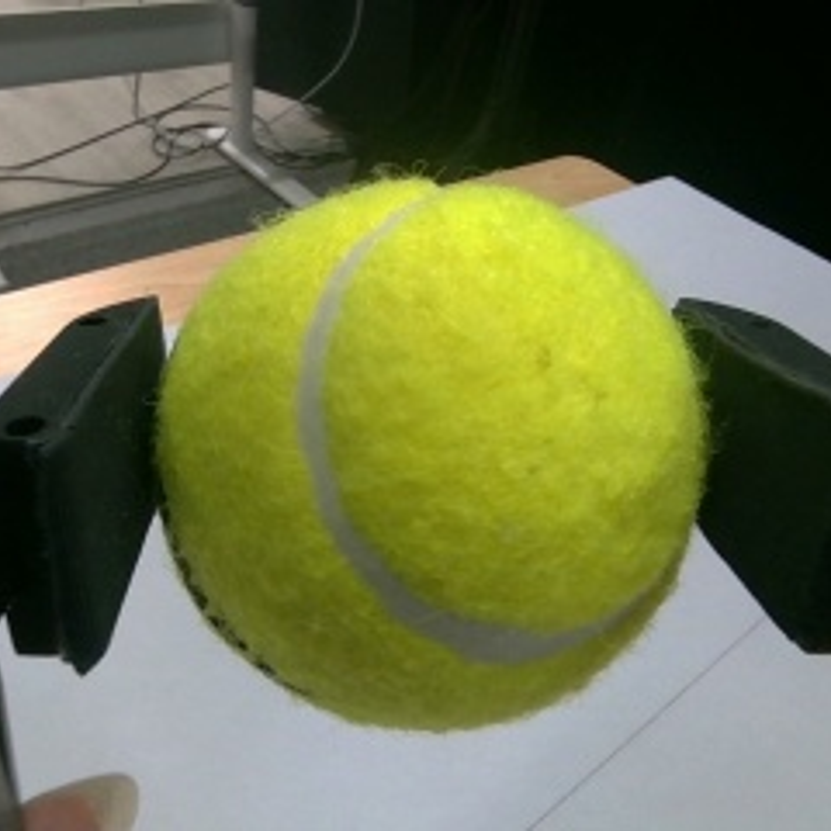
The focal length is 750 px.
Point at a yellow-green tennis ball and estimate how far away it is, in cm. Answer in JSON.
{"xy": [431, 406], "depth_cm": 6.1}
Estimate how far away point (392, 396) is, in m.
0.061
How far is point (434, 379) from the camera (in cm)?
6.1
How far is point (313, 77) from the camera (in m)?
1.986
